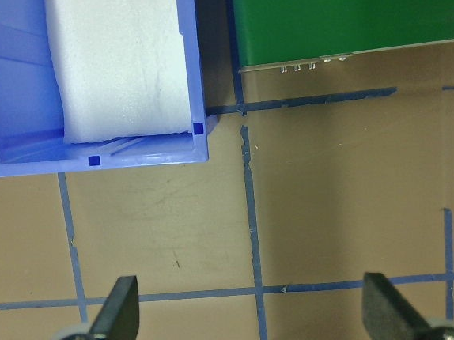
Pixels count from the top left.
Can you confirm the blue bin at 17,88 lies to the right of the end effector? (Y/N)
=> N
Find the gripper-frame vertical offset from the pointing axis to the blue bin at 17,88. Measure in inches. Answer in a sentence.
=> Relative to where the jaws point in the wrist view, the blue bin at 17,88 is 3.8 inches up.
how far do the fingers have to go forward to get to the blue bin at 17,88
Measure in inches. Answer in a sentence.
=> The along-axis distance from the fingertips to the blue bin at 17,88 works out to 8.4 inches.
